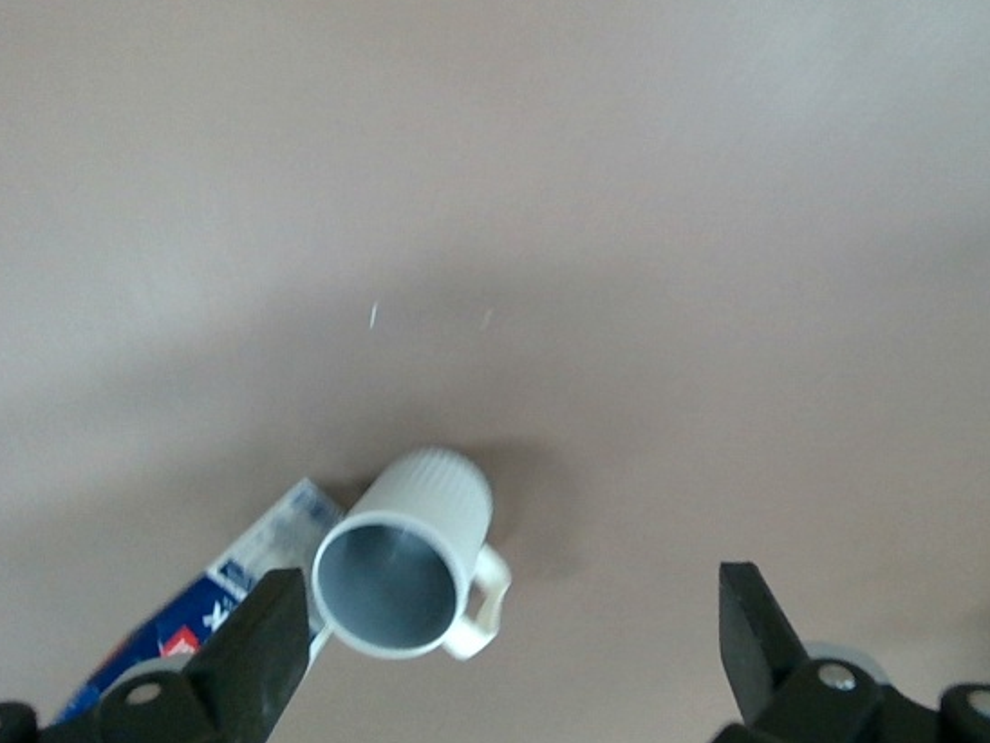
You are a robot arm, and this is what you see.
Depth of the cup at pixel (385, 559) from the viewer? Answer in a sentence. The distance between the lens and the cup at pixel (385, 559) is 41.2 centimetres.
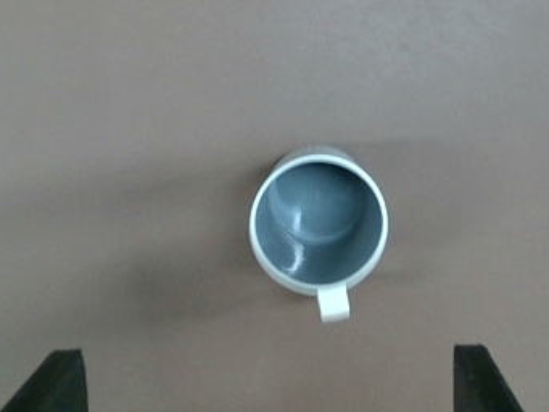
Depth of the cup from the viewer? Answer in a sentence. The distance between the lens and the cup is 45.4 centimetres.
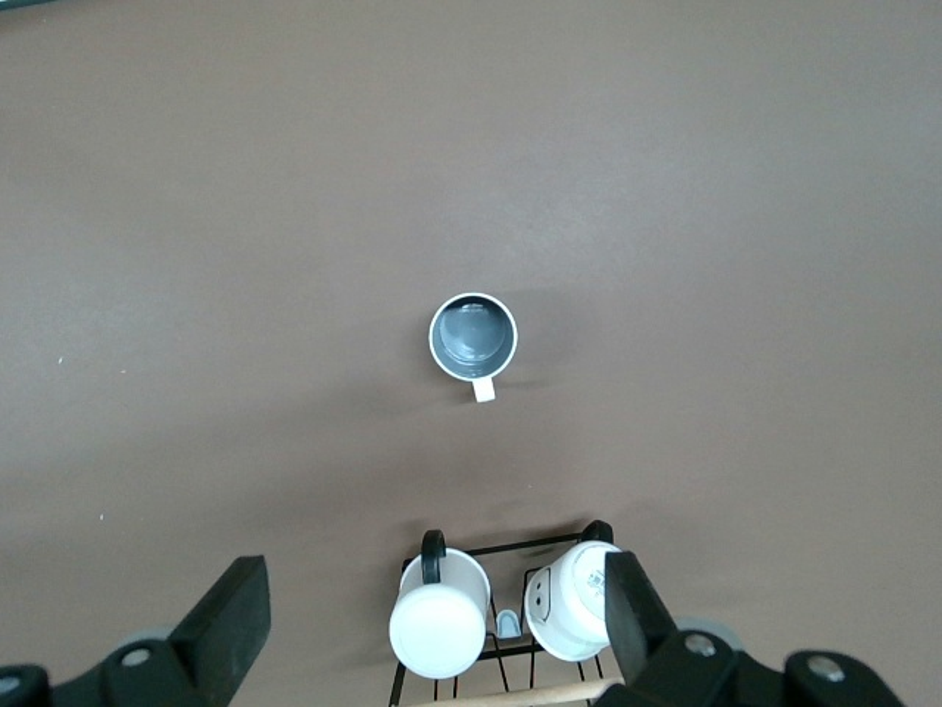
Depth of the cup at pixel (439, 611) from the viewer? Answer in a sentence. The distance between the lens and the cup at pixel (439, 611) is 50.2 centimetres.
